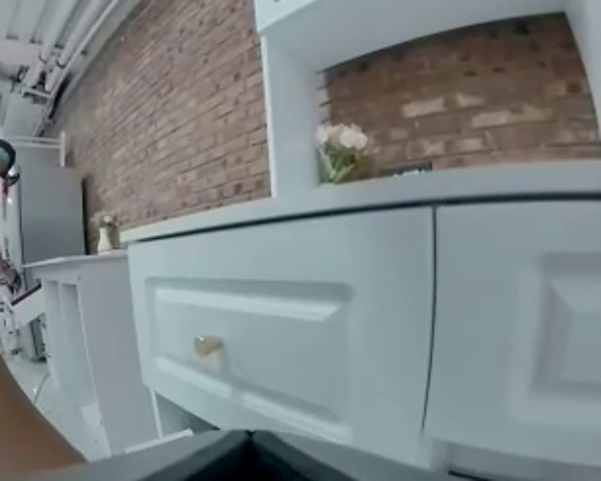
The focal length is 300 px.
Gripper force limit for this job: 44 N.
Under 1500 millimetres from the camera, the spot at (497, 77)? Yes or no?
Yes

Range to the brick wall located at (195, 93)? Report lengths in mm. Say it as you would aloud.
One thousand three hundred seventy-five millimetres

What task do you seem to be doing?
Probably opening or closing a drawer

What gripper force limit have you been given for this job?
My gripper force limit for this job is 44 N.

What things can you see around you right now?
White cabinets, gold knob, flowers, brick wall, ceiling pipes

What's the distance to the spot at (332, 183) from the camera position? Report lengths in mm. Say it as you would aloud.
Eight hundred thirty-nine millimetres

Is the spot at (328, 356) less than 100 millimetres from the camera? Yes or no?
No

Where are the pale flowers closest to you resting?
They are on top of the white cabinet, in front of the brick wall.

